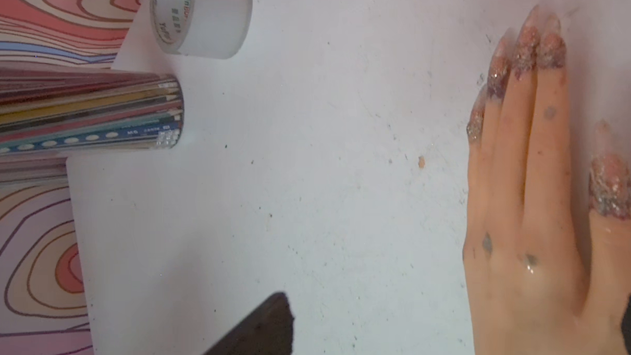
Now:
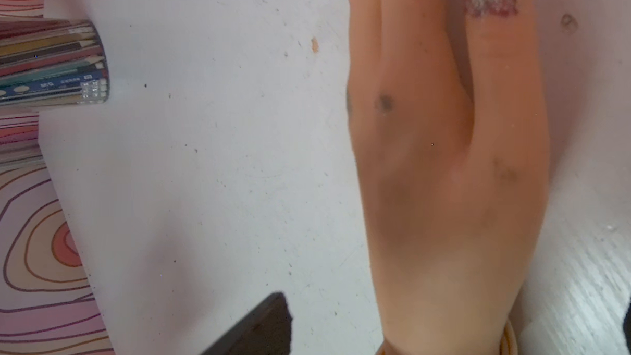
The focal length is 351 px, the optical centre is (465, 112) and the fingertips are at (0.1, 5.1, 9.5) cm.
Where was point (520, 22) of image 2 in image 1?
out of view
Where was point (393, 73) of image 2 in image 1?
[538, 241]
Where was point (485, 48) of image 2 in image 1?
[606, 237]
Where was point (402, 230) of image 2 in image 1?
[529, 350]
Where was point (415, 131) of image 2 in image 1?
[550, 283]
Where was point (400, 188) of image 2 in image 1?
[533, 320]
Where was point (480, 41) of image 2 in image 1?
[602, 232]
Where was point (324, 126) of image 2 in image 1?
[418, 227]
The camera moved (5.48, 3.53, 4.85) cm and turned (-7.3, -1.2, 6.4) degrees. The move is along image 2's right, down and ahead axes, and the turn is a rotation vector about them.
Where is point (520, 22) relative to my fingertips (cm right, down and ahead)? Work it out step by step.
Same point in image 1: out of view, so can't triangulate
Depth by eye ≈ 8.7 cm
Right of the camera = (x - centre x) × depth / focal length = (520 - 465) × 8.7 / 351 = 1.4 cm
Down from the camera = (y - centre y) × depth / focal length = (22 - 112) × 8.7 / 351 = -2.2 cm
Offset = (right, down, depth) - fingertips = (1.4, -2.2, 8.7) - (0.1, 5.1, 9.5) = (1.3, -7.3, -0.8) cm
If I closed now, would that point be between the fingertips? no
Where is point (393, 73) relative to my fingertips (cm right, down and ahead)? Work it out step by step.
Same point in image 1: (538, 241)
Lens distortion: small
Corrected for the turn = (538, 241) rotated by (7.3, 1.2, -6.4) degrees = (554, 184)
Parallax in x = 554 - 393 = 161 px
Pixels from centre = 554 - 465 = 89 px
Depth = (focal length × move right - pixels from centre × move ahead) / parallax = (351 × 5.48 - 89 × 4.85) / 161 = (1923.48 - 431.65) / 161 = 1491.83 / 161 = 9.3 cm
Right of the camera = (x - centre x) × depth / focal length = (393 - 465) × 9.3 / 351 = -1.9 cm
Down from the camera = (y - centre y) × depth / focal length = (73 - 112) × 9.3 / 351 = -1.0 cm
Offset = (right, down, depth) - fingertips = (-1.9, -1.0, 9.3) - (0.1, 5.1, 9.5) = (-2.0, -6.1, -0.2) cm
If I closed now, would that point be between the fingertips? no
